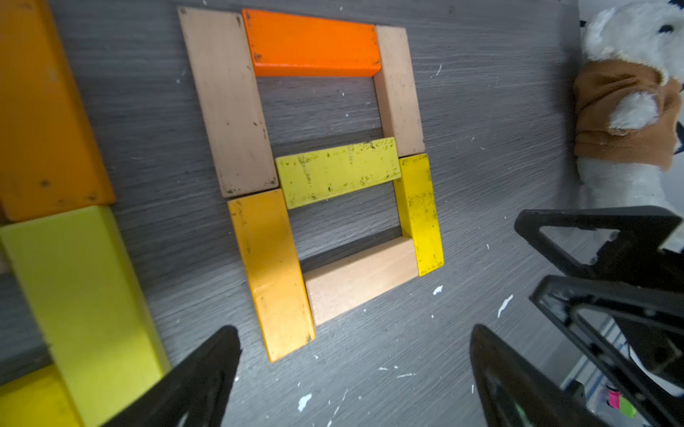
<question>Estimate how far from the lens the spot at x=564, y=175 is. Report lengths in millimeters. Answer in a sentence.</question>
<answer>In camera coordinates, the spot at x=564, y=175 has a depth of 344 millimeters.</answer>
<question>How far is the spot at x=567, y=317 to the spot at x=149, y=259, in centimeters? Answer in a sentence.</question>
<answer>The segment joining the spot at x=567, y=317 and the spot at x=149, y=259 has a length of 19.4 centimeters.</answer>
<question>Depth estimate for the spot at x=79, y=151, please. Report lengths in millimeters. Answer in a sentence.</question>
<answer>The spot at x=79, y=151 sits 100 millimeters from the camera.</answer>
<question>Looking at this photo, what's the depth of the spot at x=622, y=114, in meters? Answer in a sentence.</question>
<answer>The distance from the camera to the spot at x=622, y=114 is 0.265 meters.</answer>
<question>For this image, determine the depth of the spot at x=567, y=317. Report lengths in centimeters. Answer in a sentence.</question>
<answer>The camera is separated from the spot at x=567, y=317 by 9.9 centimeters.</answer>
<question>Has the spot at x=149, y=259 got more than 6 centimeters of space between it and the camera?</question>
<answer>Yes.</answer>
